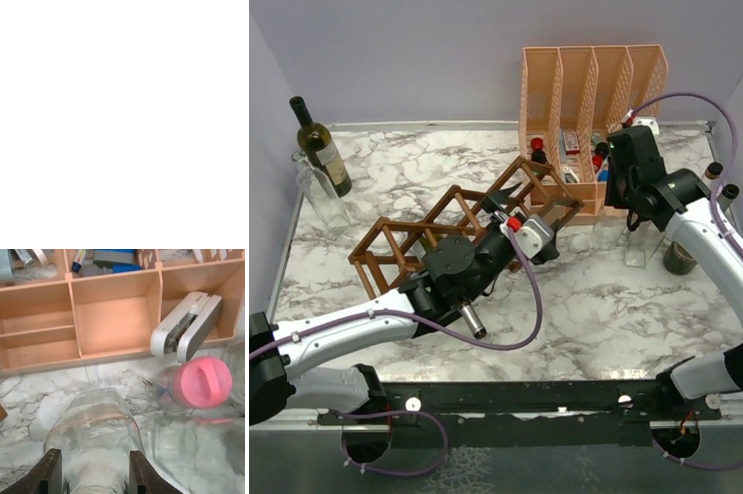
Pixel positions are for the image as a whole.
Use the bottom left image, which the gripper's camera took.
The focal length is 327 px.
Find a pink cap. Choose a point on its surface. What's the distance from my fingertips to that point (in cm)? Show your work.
Where the fingertips would meet: at (98, 457), depth ≈ 14.9 cm
Pink cap: at (199, 380), depth ≈ 24.9 cm
Forward = object depth - fingertip depth = 24.9 - 14.9 = 10.0 cm
Right of the fingertips ≈ 7.4 cm
Down from the fingertips ≈ -4.6 cm
Distance = sqrt(forward^2 + right^2 + down^2) = sqrt(10.0^2 + 7.4^2 + (-4.6)^2) = 13.3 cm
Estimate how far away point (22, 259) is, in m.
0.340
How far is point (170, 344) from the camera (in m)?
0.308
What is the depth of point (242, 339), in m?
0.334
